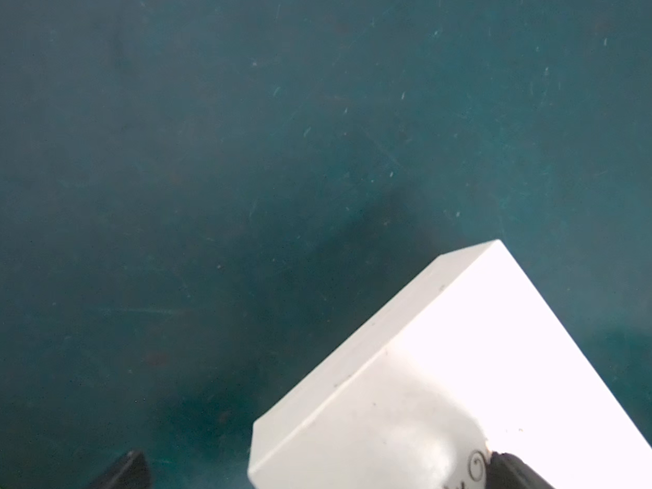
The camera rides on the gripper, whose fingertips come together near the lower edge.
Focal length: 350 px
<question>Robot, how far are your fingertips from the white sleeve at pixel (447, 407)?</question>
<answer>Measured from the fingertips, the white sleeve at pixel (447, 407) is 3.8 centimetres away.</answer>
